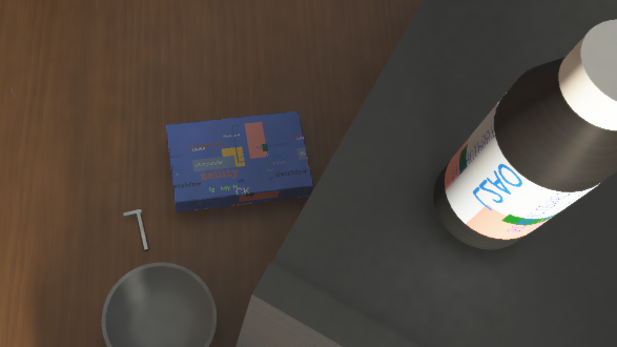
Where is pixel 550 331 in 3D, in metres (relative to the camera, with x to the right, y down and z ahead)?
(0.098, 0.065, 0.285)

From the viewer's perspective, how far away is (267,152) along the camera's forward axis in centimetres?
57.6

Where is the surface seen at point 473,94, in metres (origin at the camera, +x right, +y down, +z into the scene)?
(0.077, -0.037, 0.326)

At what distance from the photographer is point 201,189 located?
55.4 cm

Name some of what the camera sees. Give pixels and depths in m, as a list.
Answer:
- bowl (159, 320): 0.528 m
- bottle (557, 134): 0.217 m
- box (238, 161): 0.569 m
- hex key (140, 226): 0.555 m

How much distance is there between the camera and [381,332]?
0.273 meters

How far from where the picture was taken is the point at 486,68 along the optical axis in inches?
13.08

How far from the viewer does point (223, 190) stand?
55.6 cm

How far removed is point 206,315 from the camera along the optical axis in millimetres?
522

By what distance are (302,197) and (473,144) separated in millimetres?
339

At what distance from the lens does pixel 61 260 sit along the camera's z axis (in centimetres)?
53.8

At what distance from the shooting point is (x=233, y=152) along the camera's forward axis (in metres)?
0.571
